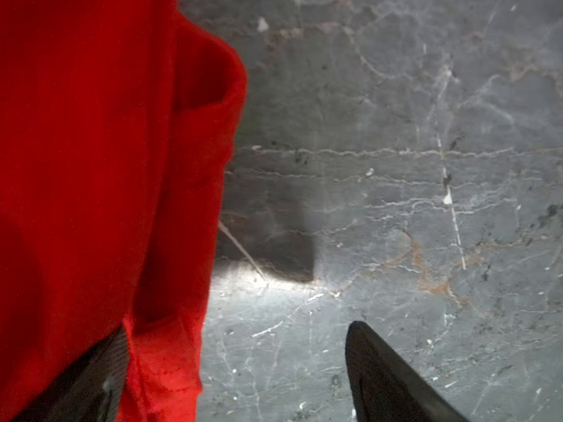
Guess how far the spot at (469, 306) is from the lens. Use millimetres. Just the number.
145
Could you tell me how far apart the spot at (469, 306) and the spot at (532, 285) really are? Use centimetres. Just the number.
3.3
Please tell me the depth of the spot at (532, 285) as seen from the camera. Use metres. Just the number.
0.153
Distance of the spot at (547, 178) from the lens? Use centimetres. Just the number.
13.0
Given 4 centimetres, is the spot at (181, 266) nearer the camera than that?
no
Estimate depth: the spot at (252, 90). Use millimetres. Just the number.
80
